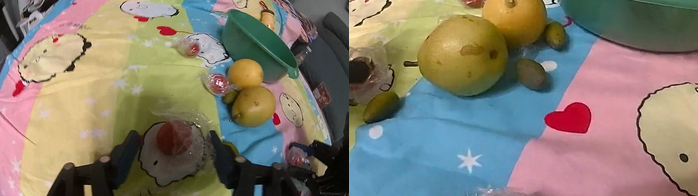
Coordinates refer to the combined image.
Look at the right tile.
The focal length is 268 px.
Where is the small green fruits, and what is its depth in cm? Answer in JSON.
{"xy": [530, 72], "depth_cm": 17.2}
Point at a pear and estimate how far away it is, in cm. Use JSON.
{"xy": [462, 59], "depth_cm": 15.8}
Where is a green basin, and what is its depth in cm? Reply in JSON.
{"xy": [644, 24], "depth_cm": 15.4}
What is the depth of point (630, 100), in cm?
15.4
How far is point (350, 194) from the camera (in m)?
0.156
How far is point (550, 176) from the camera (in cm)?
13.3
